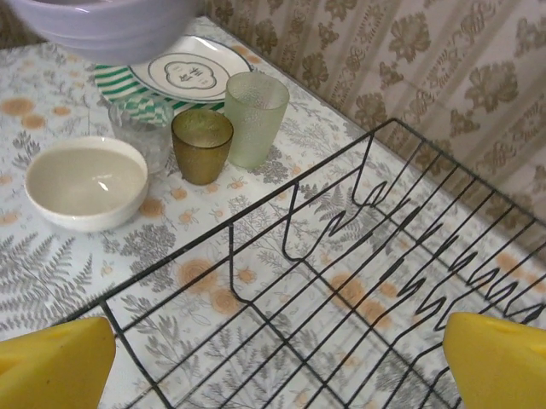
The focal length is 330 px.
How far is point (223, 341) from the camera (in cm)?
32.8
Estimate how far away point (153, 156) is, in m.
0.422
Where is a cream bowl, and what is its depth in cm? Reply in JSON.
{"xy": [86, 183], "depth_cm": 40.0}
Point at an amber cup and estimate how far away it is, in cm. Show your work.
Pixel: (201, 132)
Endpoints: (202, 109), (202, 184)
Size in the image = 184 - 109 = 75 px
True size: about 9.5 cm
Distance = focal length * true size / size in the image = 330 * 9.5 / 75 = 41.8 cm
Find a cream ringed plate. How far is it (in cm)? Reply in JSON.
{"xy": [192, 72], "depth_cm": 55.7}
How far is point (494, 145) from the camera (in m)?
0.494
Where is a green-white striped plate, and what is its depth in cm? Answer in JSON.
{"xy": [116, 83], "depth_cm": 50.1}
